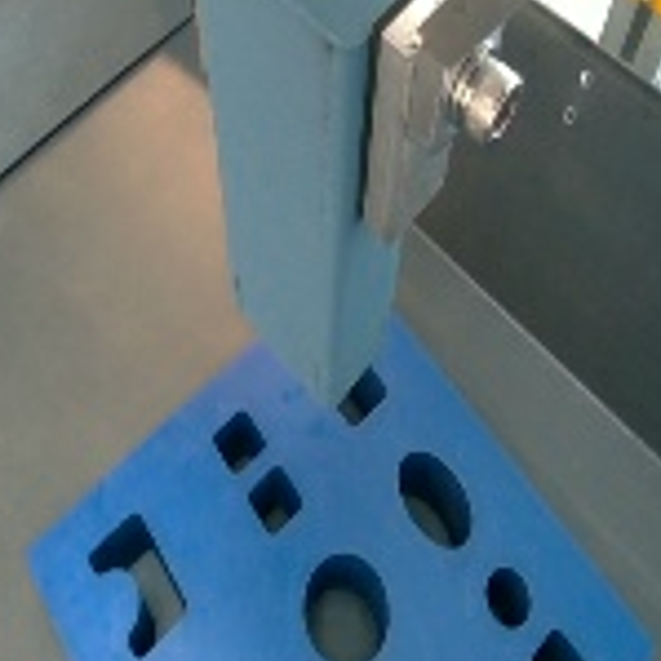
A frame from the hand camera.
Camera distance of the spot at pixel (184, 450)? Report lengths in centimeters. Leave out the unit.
38.3
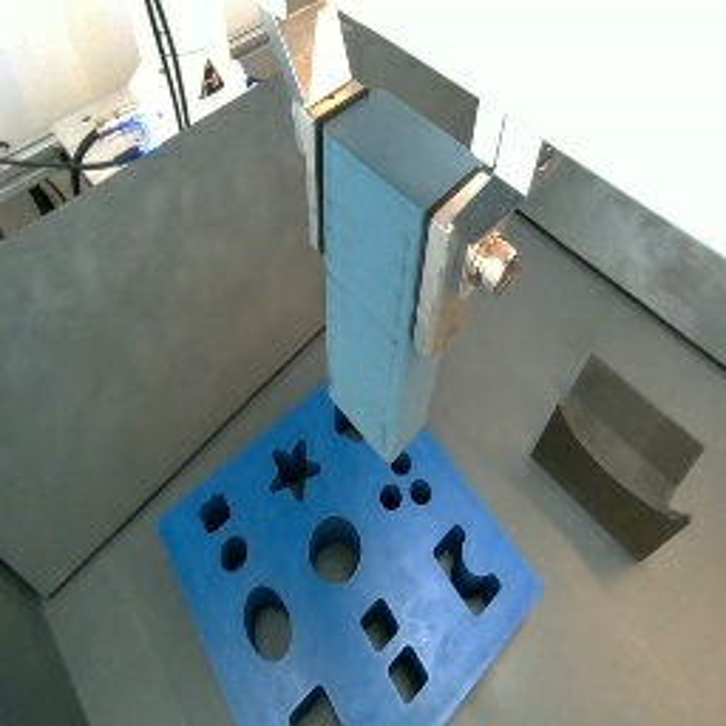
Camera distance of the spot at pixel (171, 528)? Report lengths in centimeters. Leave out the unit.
36.8
